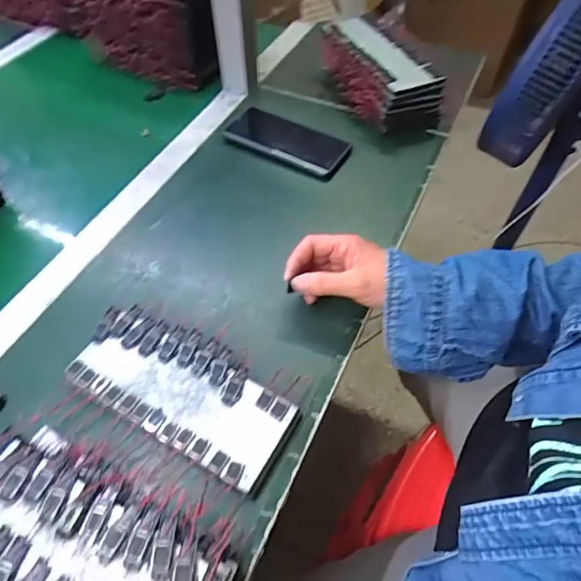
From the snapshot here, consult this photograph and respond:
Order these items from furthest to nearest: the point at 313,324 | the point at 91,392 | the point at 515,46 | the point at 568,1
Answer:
the point at 515,46, the point at 568,1, the point at 313,324, the point at 91,392

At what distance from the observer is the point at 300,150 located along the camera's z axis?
61.8cm

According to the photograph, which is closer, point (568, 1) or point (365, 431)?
point (568, 1)

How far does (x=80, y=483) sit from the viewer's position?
0.337m

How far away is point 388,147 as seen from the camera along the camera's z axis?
0.635 m

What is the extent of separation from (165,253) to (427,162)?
14.43 inches

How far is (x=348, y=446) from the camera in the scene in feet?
3.543

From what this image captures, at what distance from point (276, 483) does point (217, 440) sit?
0.195 ft

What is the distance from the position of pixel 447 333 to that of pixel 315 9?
7.738ft

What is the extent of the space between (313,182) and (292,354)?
0.252 m

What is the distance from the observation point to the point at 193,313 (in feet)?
2.288

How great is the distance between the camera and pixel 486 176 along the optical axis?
1.463 m

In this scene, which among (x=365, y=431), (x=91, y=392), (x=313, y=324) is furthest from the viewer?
(x=365, y=431)

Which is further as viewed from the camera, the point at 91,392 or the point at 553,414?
the point at 91,392

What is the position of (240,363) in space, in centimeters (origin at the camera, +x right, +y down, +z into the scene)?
(-4.5, 6.7, 43.2)

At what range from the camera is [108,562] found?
30.6cm

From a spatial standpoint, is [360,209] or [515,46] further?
[515,46]

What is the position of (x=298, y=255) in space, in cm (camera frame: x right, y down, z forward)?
(0.8, -3.3, 44.3)

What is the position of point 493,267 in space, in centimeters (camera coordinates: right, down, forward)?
(19.7, -2.3, 45.7)

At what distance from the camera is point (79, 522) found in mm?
317

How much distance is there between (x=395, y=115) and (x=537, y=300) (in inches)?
12.69

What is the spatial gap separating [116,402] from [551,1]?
2307 millimetres

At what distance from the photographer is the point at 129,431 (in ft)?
1.311
